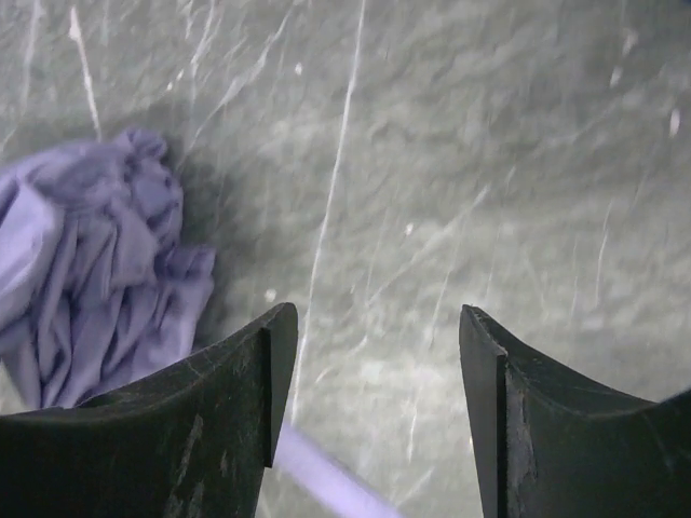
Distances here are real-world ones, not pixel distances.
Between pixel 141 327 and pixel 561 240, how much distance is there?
23.4 centimetres

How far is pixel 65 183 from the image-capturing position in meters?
0.25

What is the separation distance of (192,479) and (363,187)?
194 millimetres

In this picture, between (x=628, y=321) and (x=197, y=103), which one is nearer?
(x=628, y=321)

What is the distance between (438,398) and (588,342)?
83 mm

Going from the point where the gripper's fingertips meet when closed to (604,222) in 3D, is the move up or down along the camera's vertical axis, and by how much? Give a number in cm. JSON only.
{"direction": "up", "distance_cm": 3.4}

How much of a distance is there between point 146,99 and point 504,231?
0.24 metres

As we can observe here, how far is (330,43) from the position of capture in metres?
0.25

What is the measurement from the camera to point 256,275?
29.3cm

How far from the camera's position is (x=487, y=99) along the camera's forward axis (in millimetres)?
218

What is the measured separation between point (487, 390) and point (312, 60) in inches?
8.40

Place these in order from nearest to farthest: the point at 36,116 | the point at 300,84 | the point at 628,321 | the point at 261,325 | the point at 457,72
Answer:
the point at 261,325
the point at 628,321
the point at 457,72
the point at 300,84
the point at 36,116

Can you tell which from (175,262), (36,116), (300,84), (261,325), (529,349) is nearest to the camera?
(529,349)

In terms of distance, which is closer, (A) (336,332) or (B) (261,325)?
(B) (261,325)

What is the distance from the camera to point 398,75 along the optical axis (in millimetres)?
236

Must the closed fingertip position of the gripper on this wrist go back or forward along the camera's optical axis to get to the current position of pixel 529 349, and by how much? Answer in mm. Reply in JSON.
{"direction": "back", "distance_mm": 52}

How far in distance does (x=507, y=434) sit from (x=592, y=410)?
0.02m

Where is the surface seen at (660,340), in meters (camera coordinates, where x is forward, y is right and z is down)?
(0.197, 0.142, 0.037)

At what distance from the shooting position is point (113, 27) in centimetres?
31.8

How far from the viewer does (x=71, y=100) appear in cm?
34.4

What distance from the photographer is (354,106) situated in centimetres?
24.9

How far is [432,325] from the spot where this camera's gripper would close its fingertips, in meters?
0.10

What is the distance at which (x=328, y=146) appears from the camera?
0.26 meters

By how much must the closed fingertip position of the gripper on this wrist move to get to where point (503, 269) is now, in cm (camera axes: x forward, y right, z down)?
(7.6, 6.8, -1.3)

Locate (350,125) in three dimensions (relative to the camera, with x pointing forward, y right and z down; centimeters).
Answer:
(25.2, 0.3, -7.1)

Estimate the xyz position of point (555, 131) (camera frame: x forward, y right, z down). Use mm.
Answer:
(205, 96, -59)

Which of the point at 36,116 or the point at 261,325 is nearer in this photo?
the point at 261,325
